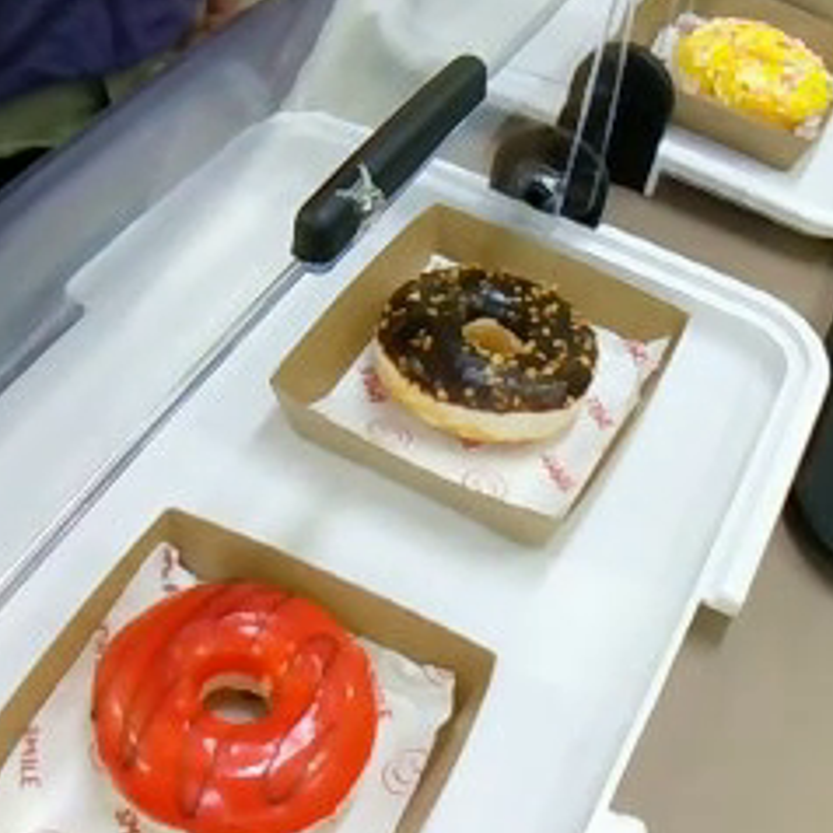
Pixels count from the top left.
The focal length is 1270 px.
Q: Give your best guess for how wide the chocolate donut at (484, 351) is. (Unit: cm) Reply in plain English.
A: It measures about 8.9 cm.
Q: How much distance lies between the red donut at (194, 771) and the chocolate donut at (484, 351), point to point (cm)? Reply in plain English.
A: The distance is about 22.5 cm.
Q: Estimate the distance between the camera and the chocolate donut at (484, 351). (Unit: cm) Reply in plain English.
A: Close to 52.5 cm.
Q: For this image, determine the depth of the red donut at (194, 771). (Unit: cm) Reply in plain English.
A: Maybe 37.8 cm.
